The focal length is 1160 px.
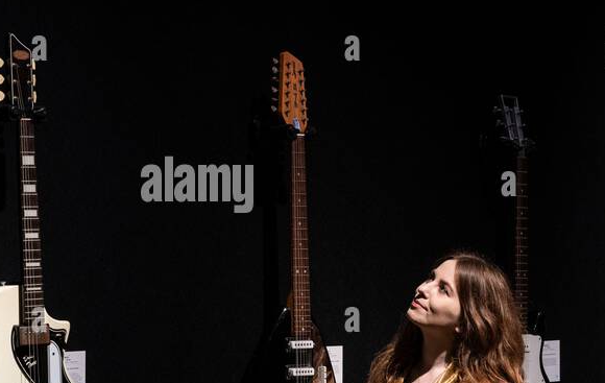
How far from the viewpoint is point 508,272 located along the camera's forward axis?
398 centimetres

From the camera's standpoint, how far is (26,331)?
2938 mm

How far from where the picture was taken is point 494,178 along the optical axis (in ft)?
13.3

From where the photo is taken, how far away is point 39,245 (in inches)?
120

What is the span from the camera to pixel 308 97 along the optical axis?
146 inches

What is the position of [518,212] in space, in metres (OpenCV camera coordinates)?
(0.71, 0.07, 3.90)

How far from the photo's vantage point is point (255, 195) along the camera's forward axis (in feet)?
11.8

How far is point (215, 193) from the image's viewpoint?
3526 millimetres

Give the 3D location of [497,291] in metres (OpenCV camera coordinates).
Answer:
(0.50, 0.26, 3.06)

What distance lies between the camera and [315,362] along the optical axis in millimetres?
3390

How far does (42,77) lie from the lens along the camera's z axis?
3290 mm
